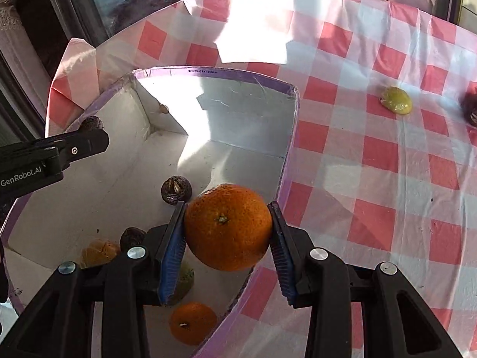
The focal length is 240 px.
Relative to the red-and-white cloth @ [395, 180], the dark fruit @ [175, 189] is on the left in the image.
the yellow-green fruit @ [393, 99] is the destination; in depth from the camera, the big orange @ [229, 224] goes farther
If the big orange @ [229, 224] were picked up and set down at the yellow-green fruit @ [393, 99], it would have traveled across the image to the right.
